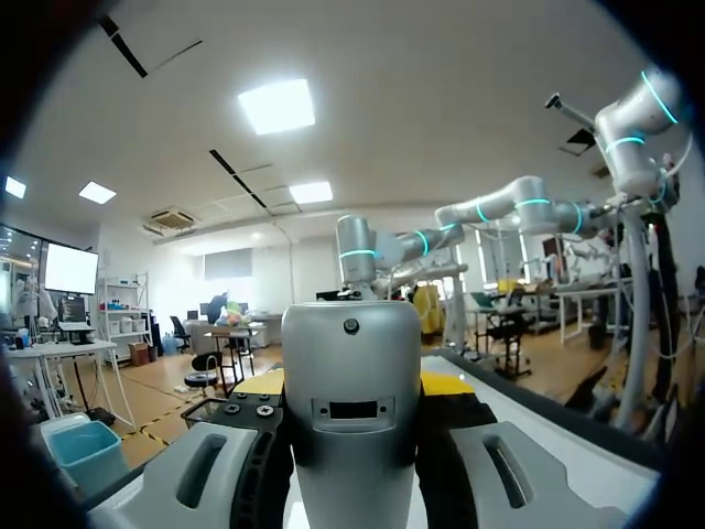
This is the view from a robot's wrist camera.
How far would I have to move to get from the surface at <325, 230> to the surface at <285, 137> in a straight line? 9.6 feet
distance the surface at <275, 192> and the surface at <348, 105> 6.2 feet
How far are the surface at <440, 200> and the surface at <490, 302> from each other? 8.2 feet
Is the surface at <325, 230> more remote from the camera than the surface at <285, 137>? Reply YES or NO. YES
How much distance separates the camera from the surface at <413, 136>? 7.2 feet
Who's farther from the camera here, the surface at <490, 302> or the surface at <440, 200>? the surface at <440, 200>
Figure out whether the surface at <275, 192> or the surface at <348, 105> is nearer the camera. the surface at <348, 105>
